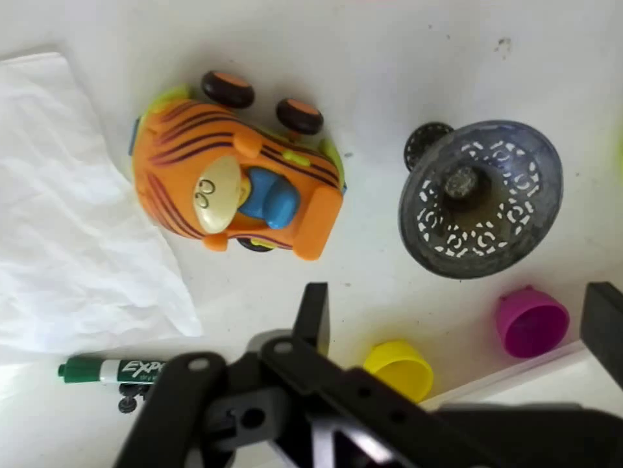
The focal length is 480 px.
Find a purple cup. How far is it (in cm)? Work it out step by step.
Position in the image: (532, 323)
Opposite edges: (497, 335), (564, 306)
Apparent span = √((564 − 497)² + (335 − 306)²) = 73 px
Physical span ≈ 5.9 cm
Depth = focal length × physical span / apparent span = 480 × 5.9 / 73 = 38.8 cm
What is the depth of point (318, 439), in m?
0.10
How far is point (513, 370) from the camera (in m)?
0.39
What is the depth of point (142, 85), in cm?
27.7
